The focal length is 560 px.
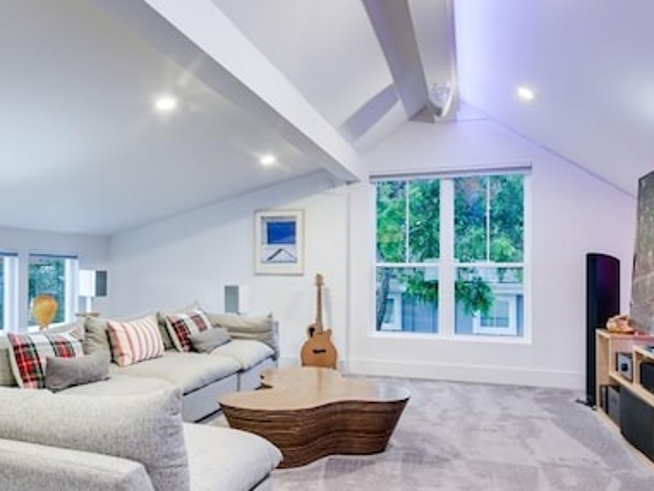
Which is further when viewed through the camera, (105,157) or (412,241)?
(412,241)

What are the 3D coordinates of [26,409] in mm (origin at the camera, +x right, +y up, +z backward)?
(-872, -475, -1519)

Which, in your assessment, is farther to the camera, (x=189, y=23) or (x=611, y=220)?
(x=611, y=220)

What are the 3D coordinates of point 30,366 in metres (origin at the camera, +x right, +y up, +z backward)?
(-1.70, -0.69, -3.01)

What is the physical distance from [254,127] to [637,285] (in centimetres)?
304

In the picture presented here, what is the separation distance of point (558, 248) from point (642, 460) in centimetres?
259

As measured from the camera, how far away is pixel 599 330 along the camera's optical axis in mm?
4657

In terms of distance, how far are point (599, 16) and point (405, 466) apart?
2.52 meters

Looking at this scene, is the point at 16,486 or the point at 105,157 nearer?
the point at 16,486

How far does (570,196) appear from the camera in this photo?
18.6ft

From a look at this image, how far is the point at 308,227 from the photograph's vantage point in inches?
249

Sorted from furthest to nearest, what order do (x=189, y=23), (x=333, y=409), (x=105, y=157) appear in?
(x=105, y=157), (x=333, y=409), (x=189, y=23)

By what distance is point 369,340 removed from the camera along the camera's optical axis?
20.0 ft

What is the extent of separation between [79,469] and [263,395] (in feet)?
6.92

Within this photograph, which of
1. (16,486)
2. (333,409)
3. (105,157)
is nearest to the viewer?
(16,486)

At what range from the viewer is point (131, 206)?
18.9 feet

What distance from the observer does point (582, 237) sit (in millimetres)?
5642

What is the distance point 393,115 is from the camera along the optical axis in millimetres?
5636

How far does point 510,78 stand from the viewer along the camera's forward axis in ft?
14.6

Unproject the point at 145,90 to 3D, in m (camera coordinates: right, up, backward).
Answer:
(-1.12, 0.95, -3.39)

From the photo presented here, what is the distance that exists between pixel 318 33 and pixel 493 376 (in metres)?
3.95

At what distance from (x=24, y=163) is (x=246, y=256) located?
9.85 ft

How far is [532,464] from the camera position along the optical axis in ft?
11.0
